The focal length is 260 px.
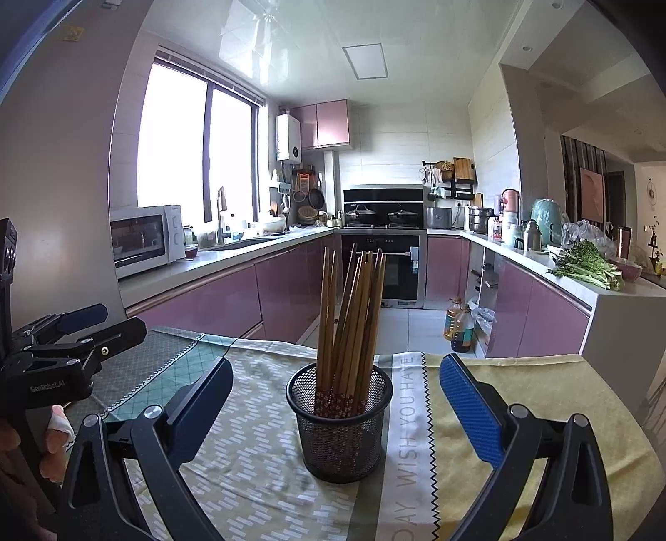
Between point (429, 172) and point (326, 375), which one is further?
point (429, 172)

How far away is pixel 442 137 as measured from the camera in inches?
90.94

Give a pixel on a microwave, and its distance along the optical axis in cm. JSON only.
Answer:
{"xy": [146, 239], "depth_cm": 76.5}

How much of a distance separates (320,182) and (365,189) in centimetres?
57.1

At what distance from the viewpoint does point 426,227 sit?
235.7 cm

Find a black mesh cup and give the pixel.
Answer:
(339, 433)

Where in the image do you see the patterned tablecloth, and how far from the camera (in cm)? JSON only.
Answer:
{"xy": [258, 433], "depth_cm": 25.4}

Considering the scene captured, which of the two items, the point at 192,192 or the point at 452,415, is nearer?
the point at 452,415

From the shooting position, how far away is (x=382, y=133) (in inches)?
97.65

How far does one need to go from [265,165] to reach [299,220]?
765 mm

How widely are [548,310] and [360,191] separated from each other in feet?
7.666

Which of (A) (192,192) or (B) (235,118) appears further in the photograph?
(B) (235,118)

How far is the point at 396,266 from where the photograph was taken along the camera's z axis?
2381 millimetres

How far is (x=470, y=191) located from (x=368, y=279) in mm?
2786

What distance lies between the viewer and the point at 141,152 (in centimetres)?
101.2

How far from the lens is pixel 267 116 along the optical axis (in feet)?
6.764

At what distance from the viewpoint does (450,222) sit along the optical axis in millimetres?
2235

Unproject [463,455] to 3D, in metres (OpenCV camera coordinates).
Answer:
(0.134, 0.175, 0.199)

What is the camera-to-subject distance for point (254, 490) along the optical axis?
17.7cm

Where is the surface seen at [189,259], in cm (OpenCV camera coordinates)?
(-65.2, -12.8, 101.0)
